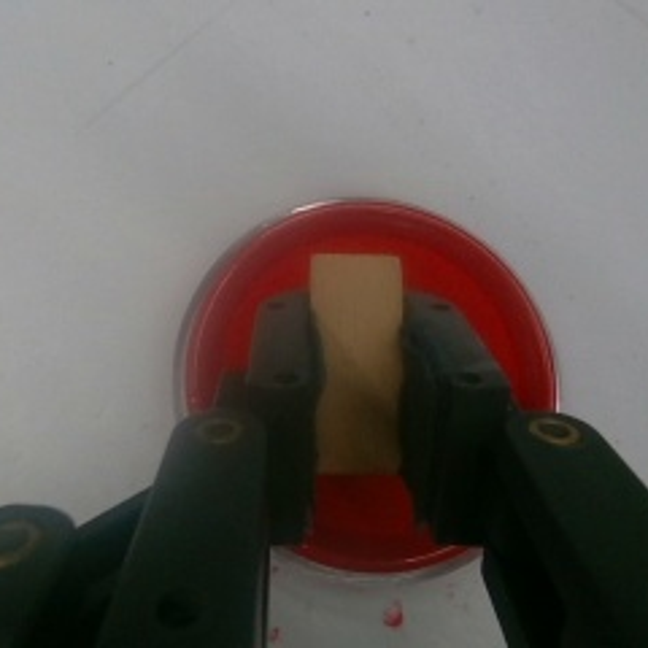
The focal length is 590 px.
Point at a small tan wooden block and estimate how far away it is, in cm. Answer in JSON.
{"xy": [355, 279], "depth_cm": 9.5}
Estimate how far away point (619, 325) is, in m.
0.142
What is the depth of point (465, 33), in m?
0.160
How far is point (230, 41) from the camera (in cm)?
15.2
